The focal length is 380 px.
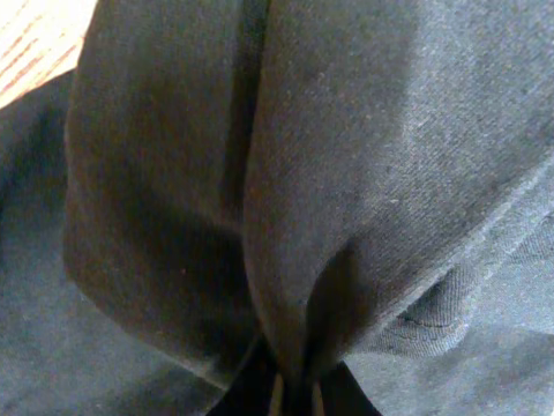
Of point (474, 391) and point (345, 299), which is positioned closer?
point (345, 299)

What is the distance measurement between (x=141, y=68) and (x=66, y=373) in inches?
4.70

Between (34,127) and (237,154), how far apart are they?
0.273 feet

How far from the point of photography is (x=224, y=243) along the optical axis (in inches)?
3.14

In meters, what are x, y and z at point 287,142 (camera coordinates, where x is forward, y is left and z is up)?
(0.065, -0.002, 0.011)

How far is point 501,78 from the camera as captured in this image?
2.35 inches

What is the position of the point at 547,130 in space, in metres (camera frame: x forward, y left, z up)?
(0.061, -0.047, 0.013)

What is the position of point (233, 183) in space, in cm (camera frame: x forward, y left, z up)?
(7.3, 0.8, 0.5)

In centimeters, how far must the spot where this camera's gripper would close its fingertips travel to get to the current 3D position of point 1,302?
10.0

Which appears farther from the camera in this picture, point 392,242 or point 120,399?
point 120,399

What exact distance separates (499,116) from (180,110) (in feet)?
0.184

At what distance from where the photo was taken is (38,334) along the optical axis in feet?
0.432

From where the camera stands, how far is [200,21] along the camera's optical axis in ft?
0.217

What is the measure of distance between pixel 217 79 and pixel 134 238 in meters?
0.036

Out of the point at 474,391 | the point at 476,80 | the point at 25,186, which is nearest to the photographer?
the point at 476,80

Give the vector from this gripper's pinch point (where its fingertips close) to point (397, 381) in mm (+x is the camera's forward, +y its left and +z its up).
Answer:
(77, -52, -48)

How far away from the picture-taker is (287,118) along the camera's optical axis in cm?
6.4

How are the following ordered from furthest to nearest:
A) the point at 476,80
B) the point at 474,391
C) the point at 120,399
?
1. the point at 474,391
2. the point at 120,399
3. the point at 476,80

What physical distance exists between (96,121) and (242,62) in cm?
3.0

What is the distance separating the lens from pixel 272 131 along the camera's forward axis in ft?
0.212

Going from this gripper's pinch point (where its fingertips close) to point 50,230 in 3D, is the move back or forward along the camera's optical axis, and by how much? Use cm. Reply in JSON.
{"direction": "forward", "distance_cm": 3.0}

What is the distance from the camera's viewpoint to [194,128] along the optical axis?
71 millimetres

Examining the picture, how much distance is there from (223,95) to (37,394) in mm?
134

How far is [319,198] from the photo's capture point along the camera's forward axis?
0.221ft

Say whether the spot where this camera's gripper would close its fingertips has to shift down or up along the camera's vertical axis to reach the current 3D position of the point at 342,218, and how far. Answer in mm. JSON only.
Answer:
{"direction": "up", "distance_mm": 32}

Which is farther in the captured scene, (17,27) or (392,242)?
(17,27)

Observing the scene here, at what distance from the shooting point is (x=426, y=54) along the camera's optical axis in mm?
59
